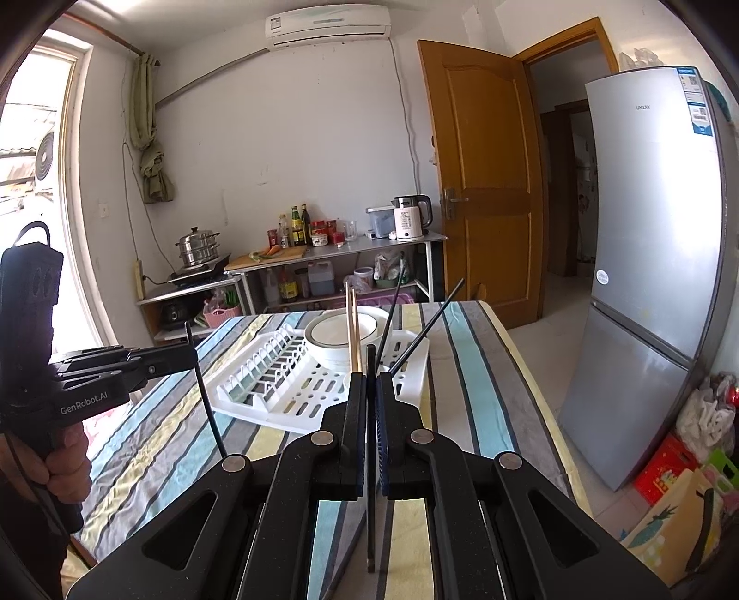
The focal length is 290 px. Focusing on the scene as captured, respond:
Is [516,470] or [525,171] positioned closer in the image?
[516,470]

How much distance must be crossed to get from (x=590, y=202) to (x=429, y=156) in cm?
247.7

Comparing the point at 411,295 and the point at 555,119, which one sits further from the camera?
the point at 555,119

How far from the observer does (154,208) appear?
1522 millimetres

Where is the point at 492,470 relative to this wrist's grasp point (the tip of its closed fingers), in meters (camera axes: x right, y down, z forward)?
(0.034, 0.009, -0.064)

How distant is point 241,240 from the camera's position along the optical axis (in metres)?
1.74

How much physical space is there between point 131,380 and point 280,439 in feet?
0.91

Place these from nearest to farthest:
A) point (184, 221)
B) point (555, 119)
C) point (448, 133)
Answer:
point (448, 133), point (184, 221), point (555, 119)

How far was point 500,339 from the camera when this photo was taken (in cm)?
52.7

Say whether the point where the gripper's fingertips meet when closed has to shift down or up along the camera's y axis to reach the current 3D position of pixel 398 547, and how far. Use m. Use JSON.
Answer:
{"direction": "down", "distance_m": 0.196}

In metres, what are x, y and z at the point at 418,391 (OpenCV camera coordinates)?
(0.076, 0.120, 0.404)

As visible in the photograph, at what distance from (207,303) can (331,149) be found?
4.006 feet

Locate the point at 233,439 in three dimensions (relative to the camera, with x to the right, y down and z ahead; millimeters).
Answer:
(-201, 194, 360)

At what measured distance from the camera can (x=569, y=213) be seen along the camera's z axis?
2440 mm

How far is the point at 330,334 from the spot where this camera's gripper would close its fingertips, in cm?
39.3

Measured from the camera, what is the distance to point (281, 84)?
138.1cm

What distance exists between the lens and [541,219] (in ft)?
5.22

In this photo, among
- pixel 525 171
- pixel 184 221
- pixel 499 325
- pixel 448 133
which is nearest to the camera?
pixel 499 325

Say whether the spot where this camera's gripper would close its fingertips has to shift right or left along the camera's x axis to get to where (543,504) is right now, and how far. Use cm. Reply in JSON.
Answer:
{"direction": "right", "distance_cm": 4.4}

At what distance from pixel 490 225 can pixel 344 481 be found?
69.71 inches

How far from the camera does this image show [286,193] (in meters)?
1.68

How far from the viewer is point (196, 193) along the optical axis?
5.159 ft

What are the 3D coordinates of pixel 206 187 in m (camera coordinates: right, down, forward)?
(-1.088, -0.833, 1.573)

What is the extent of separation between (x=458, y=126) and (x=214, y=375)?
1650 millimetres

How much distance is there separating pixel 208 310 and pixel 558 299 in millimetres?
2784

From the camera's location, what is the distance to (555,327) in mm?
1801

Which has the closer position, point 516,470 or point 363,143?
point 516,470
